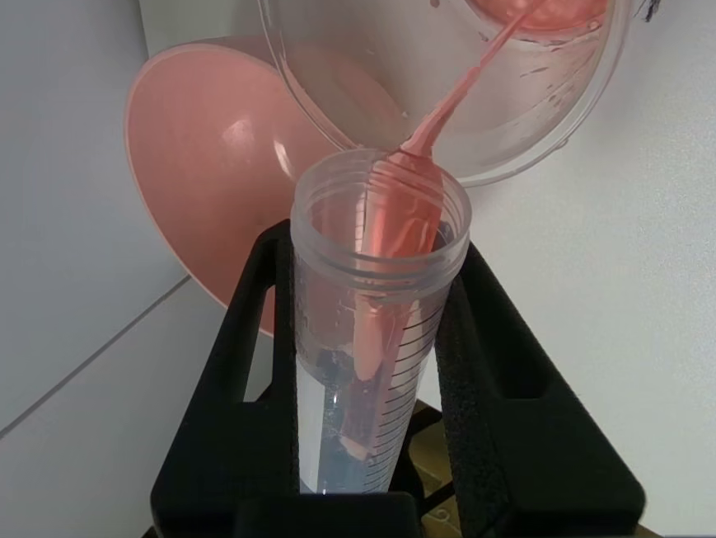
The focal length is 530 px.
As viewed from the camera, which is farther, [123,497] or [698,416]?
[123,497]

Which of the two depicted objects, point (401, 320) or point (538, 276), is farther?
point (538, 276)

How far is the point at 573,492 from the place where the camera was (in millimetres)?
67

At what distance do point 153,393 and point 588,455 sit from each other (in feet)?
1.577

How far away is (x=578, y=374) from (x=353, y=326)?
227mm

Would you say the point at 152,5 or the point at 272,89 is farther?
the point at 152,5

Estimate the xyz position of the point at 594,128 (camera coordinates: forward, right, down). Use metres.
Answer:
(0.212, 0.091, -0.055)

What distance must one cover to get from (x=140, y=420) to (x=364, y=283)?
463 millimetres

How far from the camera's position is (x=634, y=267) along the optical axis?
240mm

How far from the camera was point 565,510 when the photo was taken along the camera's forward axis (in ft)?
0.214

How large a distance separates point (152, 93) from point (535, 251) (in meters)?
0.191

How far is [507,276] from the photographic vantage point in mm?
279

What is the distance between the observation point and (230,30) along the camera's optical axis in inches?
10.56

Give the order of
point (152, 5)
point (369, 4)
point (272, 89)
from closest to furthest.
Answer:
point (369, 4), point (272, 89), point (152, 5)

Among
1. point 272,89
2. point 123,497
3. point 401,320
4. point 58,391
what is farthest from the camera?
point 123,497

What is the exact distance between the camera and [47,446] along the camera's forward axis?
384 mm

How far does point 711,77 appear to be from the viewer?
0.183 m

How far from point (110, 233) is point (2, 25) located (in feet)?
0.489

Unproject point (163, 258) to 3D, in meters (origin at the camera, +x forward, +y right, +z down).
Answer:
(0.413, -0.156, -0.008)

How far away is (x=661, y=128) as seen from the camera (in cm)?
20.0

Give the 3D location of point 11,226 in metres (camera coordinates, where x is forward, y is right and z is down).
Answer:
(0.278, -0.192, -0.023)

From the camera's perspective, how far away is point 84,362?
381 mm

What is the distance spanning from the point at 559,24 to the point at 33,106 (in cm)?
24.9
